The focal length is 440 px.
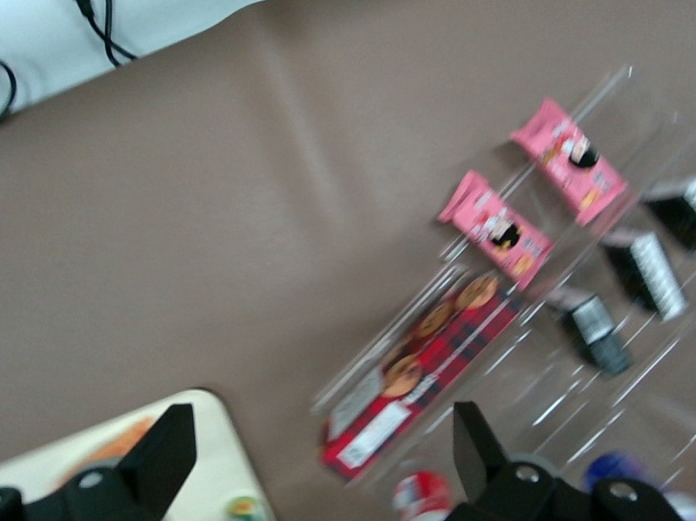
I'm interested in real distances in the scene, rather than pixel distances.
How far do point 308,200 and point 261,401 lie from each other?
24.5cm

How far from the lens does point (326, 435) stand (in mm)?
450

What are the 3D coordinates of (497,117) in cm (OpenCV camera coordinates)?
(17.2, -16.5, 49.9)

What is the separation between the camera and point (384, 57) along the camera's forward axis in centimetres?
49.9

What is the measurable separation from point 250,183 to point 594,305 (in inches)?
14.77

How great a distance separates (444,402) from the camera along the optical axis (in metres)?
0.517

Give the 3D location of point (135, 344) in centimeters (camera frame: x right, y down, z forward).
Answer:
(-25.3, 10.0, 52.7)

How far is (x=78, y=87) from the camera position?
1.677 feet

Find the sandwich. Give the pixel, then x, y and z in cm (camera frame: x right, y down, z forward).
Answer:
(114, 443), at (-27.9, 22.0, 53.1)

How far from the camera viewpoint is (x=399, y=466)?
1.725 ft

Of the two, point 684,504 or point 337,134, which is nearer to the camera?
point 684,504

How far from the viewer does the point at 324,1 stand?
498mm

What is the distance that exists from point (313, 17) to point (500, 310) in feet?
1.256

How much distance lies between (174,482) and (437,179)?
1.436 feet

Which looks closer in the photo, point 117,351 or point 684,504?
point 684,504

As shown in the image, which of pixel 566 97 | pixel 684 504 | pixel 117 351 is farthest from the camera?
pixel 117 351

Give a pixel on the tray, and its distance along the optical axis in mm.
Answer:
(215, 466), 531 mm

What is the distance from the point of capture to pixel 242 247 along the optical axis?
1.696 feet

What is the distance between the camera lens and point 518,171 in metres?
0.502
